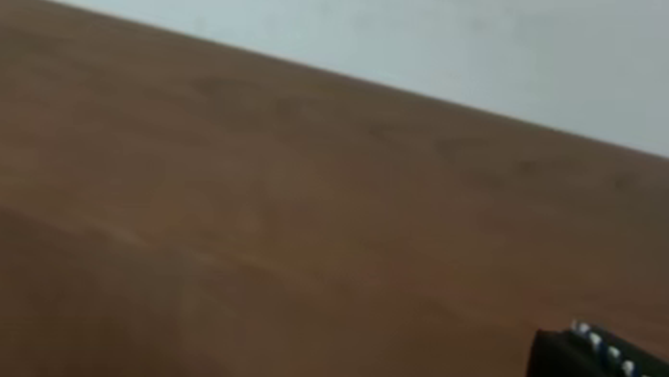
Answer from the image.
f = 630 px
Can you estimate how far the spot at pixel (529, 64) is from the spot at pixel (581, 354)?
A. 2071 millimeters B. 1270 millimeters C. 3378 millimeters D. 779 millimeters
D
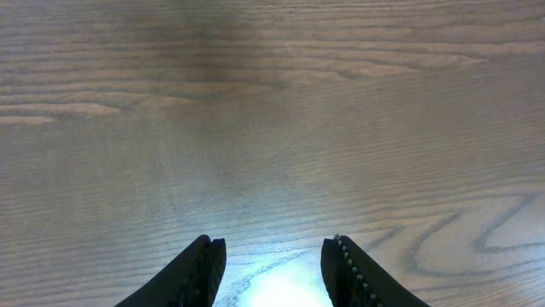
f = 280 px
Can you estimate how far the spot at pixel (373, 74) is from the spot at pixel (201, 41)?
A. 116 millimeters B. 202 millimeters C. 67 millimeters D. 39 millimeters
B
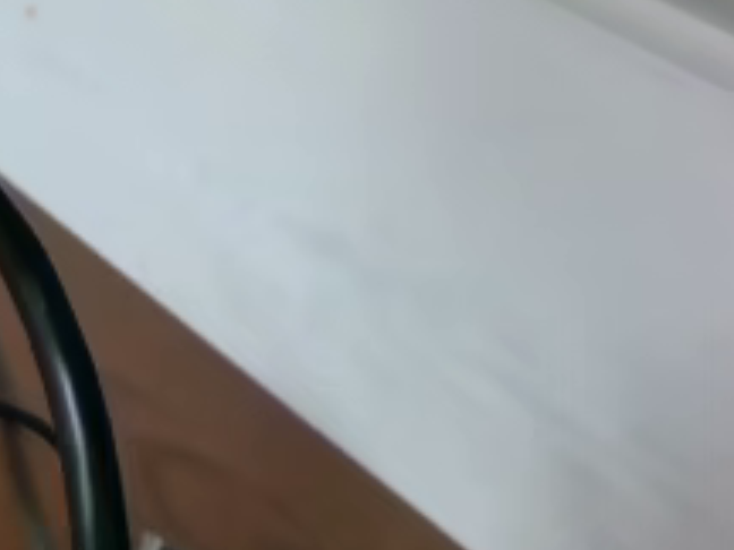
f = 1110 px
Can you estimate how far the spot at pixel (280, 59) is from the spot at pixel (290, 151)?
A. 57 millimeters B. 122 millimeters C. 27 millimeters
A
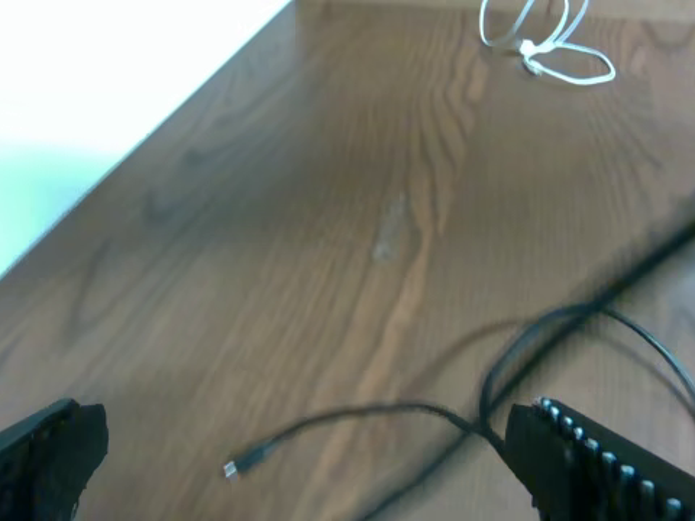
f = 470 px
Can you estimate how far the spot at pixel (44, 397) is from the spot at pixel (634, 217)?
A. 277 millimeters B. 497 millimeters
B
